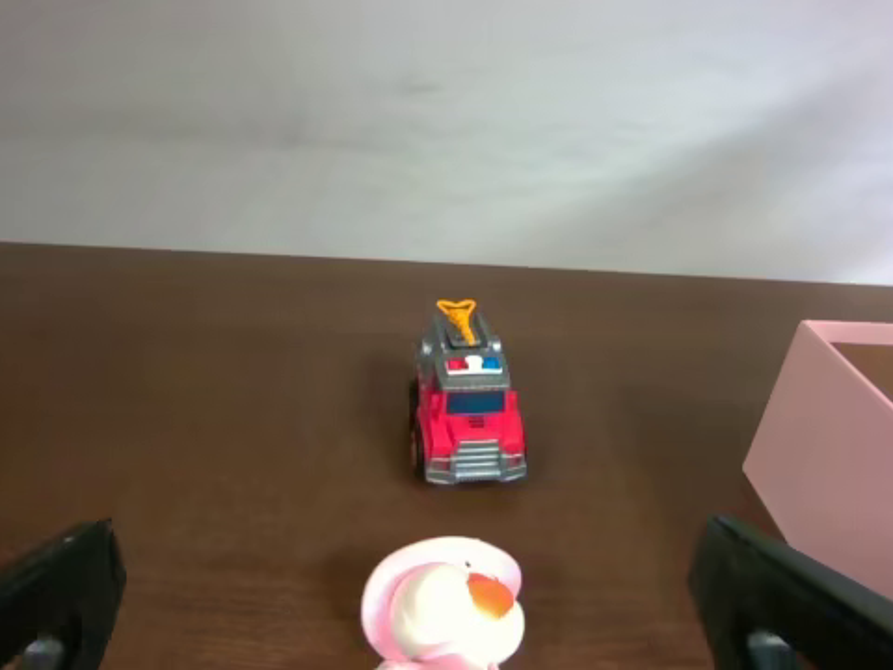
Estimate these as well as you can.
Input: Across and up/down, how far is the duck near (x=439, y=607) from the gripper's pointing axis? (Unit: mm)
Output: Shift 11 mm right and 119 mm down.
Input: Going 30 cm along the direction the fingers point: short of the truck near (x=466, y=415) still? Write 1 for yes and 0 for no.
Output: 0
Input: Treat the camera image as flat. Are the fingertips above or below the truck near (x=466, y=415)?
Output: In the camera image, the fingertips are below the truck near (x=466, y=415).
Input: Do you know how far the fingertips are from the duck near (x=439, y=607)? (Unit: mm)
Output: 149 mm away.
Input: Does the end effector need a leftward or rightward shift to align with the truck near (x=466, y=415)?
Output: Right for the truck near (x=466, y=415).
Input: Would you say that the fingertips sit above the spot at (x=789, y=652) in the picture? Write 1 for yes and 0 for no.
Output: 1.
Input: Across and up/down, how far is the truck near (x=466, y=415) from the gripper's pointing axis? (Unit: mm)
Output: Move 31 mm right and 115 mm down.
